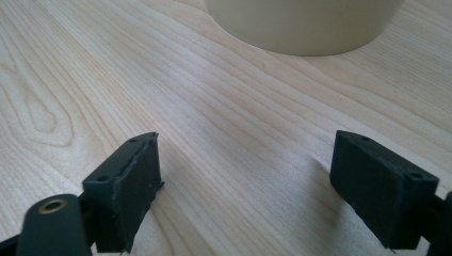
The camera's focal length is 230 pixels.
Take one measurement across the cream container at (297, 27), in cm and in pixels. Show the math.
Physical size ~ 9.9 cm
Opposite edges: (223, 28), (384, 28)
Size in the image = 384 - 223 = 161 px
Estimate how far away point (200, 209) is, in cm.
9.7
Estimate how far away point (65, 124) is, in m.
0.117
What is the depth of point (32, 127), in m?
0.116
